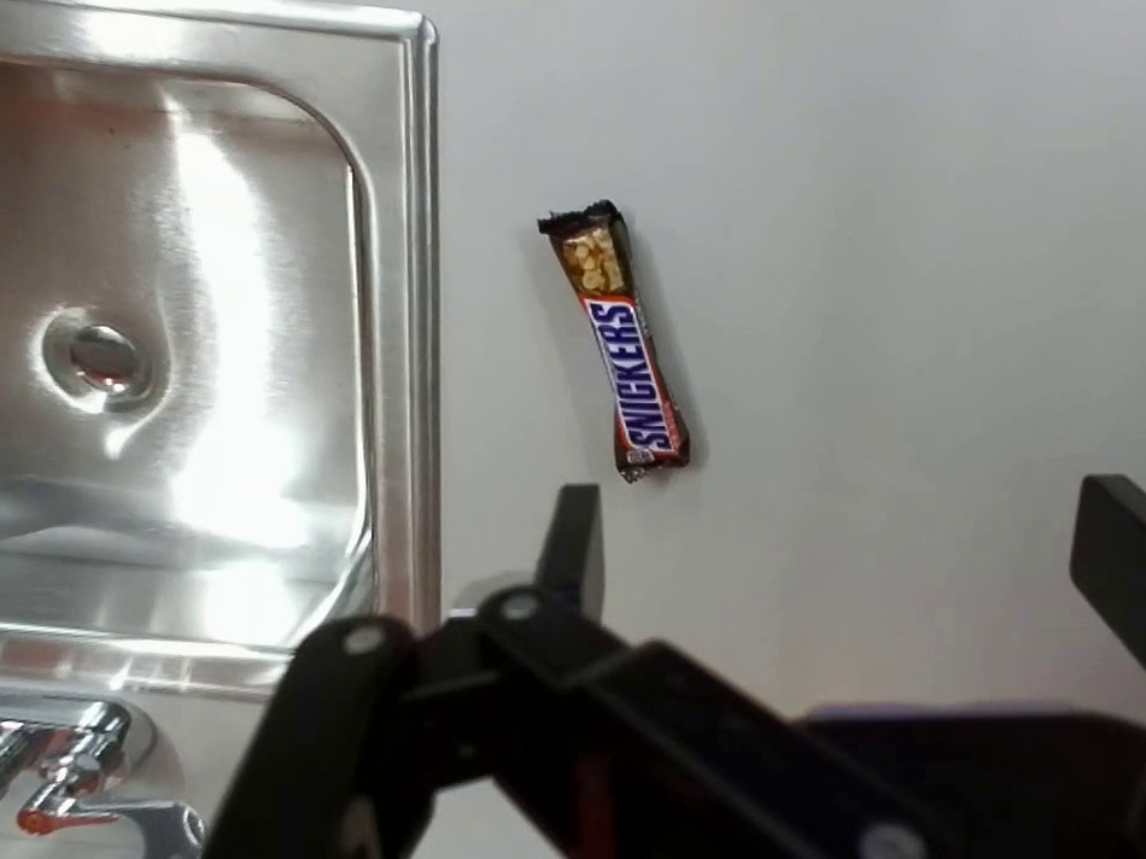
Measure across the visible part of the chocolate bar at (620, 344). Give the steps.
Real span: about 12.2 cm
Edge pixels: (576, 211), (661, 466)
Apparent span = sqrt((661 - 576)^2 + (466 - 211)^2) = 269 px
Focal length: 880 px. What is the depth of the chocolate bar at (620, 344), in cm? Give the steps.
Distance from the camera = focal length * real span / apparent span = 880 * 12.2 / 269 = 39.9 cm
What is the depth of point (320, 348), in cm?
51.8
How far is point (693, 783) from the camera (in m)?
0.080
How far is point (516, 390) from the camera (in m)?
0.429
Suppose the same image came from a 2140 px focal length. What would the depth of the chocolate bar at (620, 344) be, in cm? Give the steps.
Distance from the camera = focal length * real span / apparent span = 2140 * 12.2 / 269 = 97.1 cm
